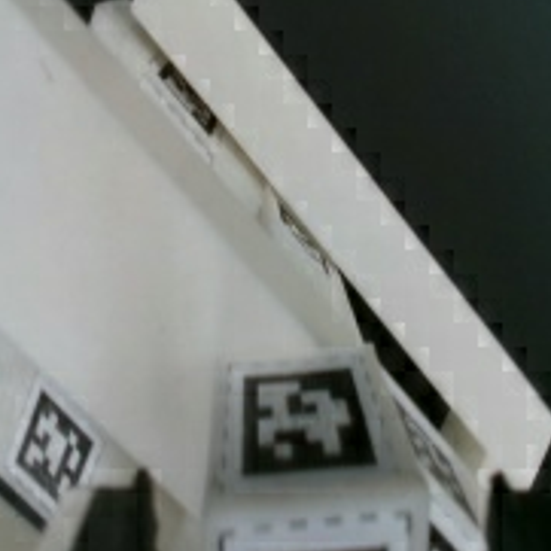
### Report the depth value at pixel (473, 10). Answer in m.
0.183

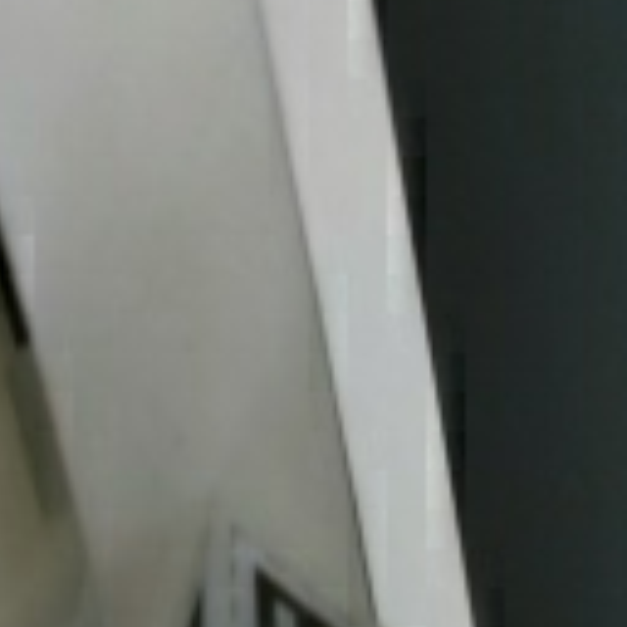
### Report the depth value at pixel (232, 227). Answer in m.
0.084

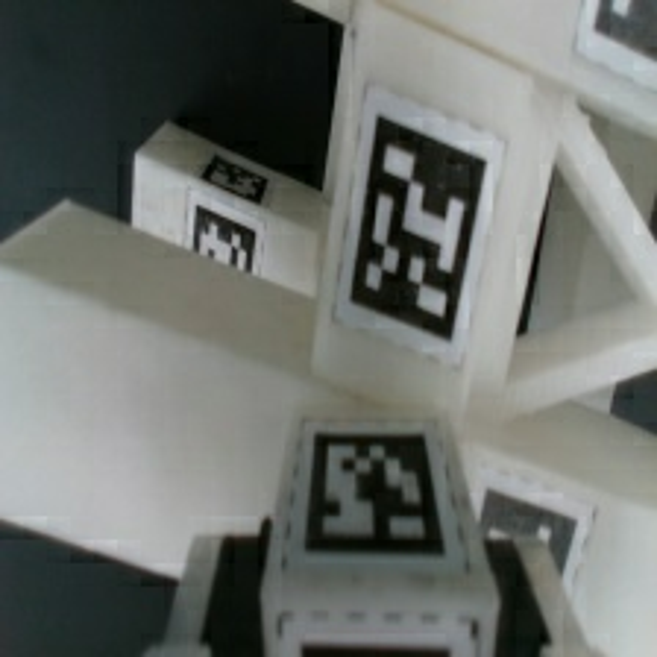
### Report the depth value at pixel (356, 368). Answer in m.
0.088

